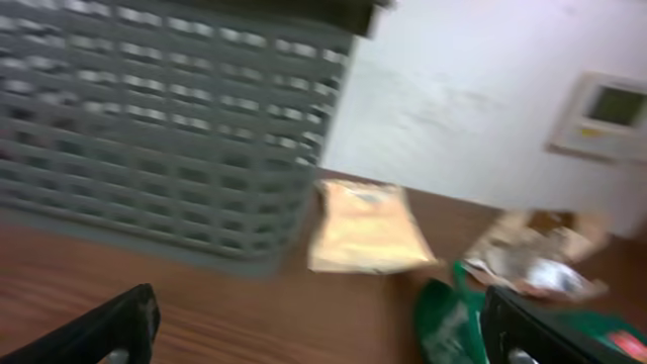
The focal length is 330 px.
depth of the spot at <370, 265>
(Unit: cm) Close to 39.3 cm.
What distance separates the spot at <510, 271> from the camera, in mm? 426 mm from the camera.
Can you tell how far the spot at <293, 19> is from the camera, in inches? It's roughly 8.0 in from the lens.
